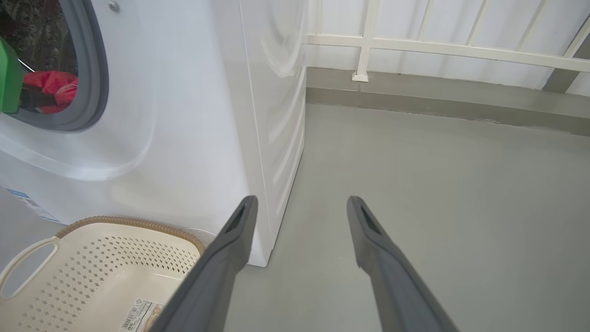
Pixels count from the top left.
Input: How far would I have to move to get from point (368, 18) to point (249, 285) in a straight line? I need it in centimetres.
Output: 90.8 cm
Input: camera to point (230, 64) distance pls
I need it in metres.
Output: 0.184 m
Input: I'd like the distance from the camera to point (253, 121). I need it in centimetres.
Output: 25.0 cm
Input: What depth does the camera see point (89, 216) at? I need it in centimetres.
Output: 42.4 cm
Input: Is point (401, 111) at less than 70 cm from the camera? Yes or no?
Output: no
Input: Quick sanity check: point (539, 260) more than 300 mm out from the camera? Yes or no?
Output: yes
